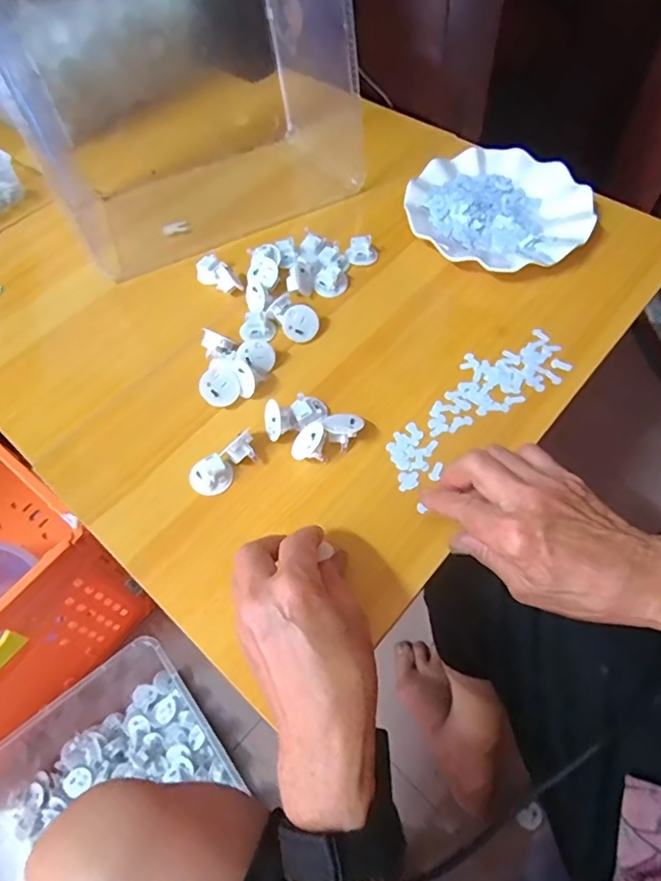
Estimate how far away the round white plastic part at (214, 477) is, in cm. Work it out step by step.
Opposite edges: (189, 475), (234, 475)
True span: about 3.5 cm
Span in pixels = 234 - 189 = 45 px
Focal length: about 530 px
Depth = focal length * true span / span in pixels = 530 * 3.5 / 45 = 41.2 cm
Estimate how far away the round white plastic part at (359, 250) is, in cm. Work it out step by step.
Opposite edges: (344, 252), (378, 252)
True span: about 3.4 cm
Span in pixels = 378 - 344 = 34 px
Depth = focal length * true span / span in pixels = 530 * 3.4 / 34 = 53.0 cm
